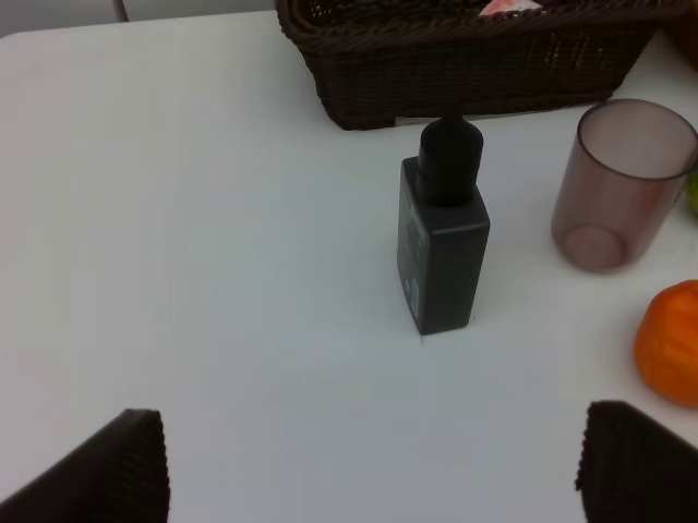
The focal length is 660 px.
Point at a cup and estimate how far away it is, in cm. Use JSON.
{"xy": [622, 184], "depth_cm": 37.7}
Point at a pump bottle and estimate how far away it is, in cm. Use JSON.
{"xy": [443, 239], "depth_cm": 35.0}
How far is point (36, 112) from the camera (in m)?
0.581
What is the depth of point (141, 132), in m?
0.563
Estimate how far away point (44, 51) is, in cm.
64.0
